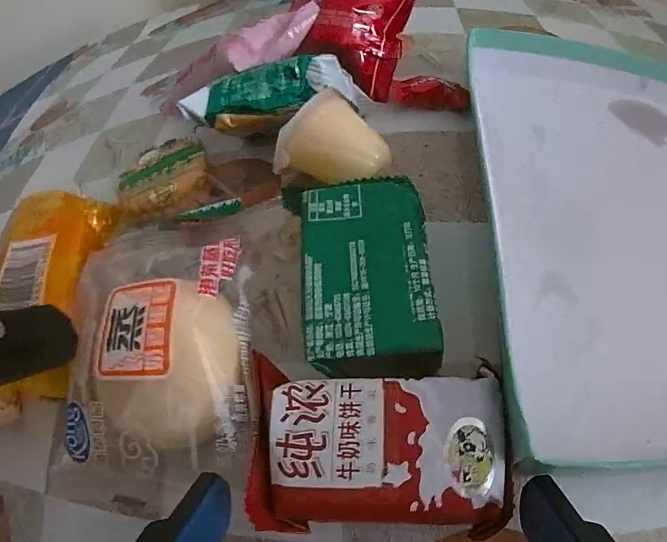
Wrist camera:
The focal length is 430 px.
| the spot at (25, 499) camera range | 13.5 centimetres |
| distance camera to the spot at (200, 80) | 21.7 centimetres |
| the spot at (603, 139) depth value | 18.7 centimetres |
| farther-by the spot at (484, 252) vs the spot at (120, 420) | 5.2 centimetres |
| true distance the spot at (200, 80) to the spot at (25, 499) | 23.0 centimetres |
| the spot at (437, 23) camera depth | 28.5 centimetres |
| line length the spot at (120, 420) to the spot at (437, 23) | 32.7 centimetres |
